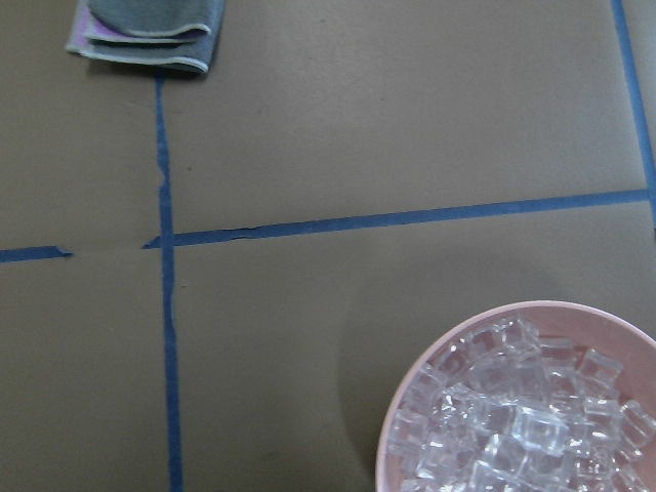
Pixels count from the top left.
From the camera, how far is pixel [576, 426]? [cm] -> 31.0 centimetres.
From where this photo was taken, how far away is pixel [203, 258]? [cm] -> 37.9 centimetres.
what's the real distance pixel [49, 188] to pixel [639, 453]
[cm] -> 47.7 centimetres.
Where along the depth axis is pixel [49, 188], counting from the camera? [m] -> 0.383 metres.
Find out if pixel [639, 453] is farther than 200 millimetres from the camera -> Yep.
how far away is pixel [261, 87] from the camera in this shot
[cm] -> 40.1 centimetres.
